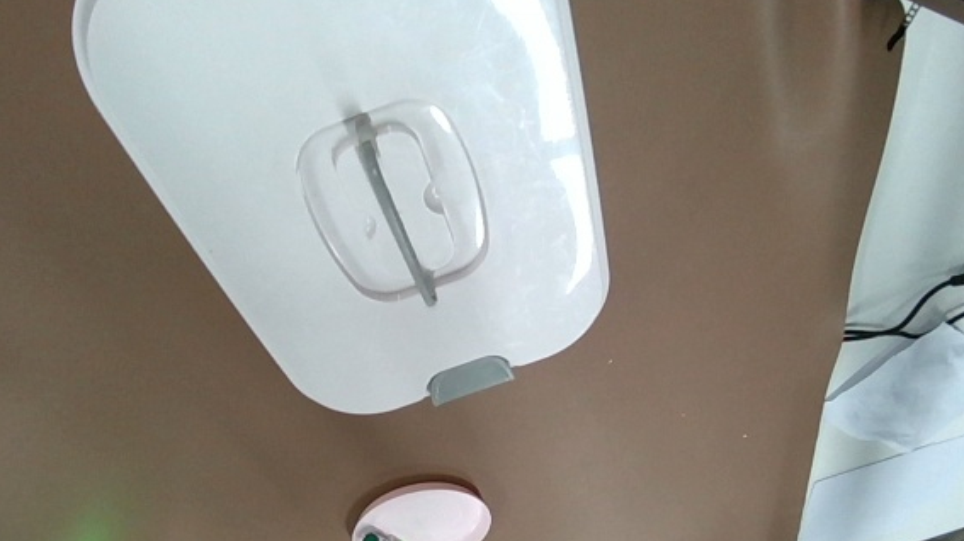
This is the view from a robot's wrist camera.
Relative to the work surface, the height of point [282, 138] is 15.4 cm.
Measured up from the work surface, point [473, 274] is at 15.2 cm.
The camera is 49.6 cm above the work surface.
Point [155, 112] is 15.5 cm above the work surface.
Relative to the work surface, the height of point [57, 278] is 0.0 cm.
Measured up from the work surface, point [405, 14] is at 15.3 cm.
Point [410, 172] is 15.3 cm above the work surface.
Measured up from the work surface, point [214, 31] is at 15.5 cm.
